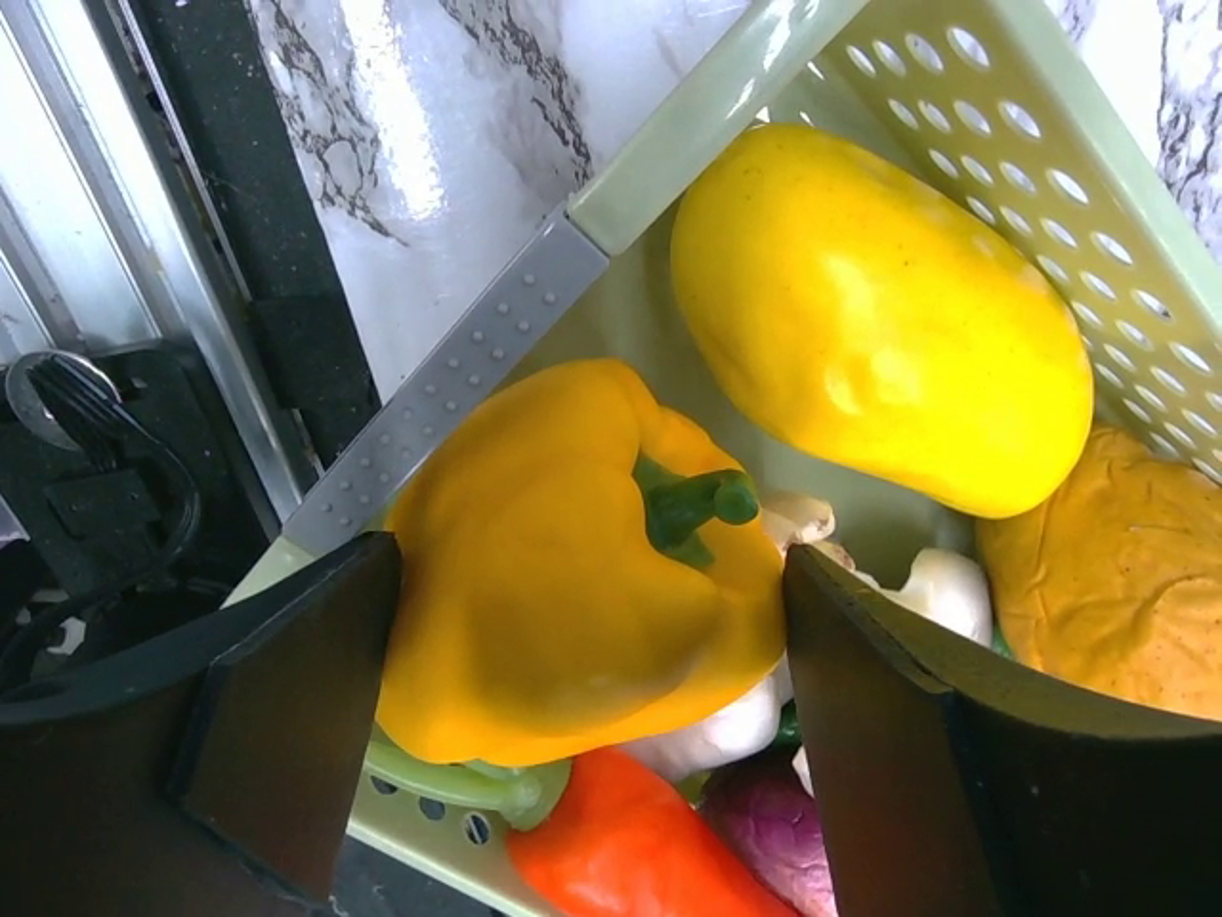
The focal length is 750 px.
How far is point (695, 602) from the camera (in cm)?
12.4
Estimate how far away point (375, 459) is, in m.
0.128
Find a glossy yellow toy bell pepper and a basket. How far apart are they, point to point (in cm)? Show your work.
Glossy yellow toy bell pepper: at (592, 600), depth ≈ 12.0 cm
Basket: at (974, 94), depth ≈ 12.8 cm
Difference across the image ≈ 10.8 cm
Depth difference = 12.8 − 12.0 = 0.8 cm
Straight-line distance = √(difference across the image² + depth difference²) = √(10.8² + 0.8²) = 10.8 cm
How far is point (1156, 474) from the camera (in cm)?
18.0
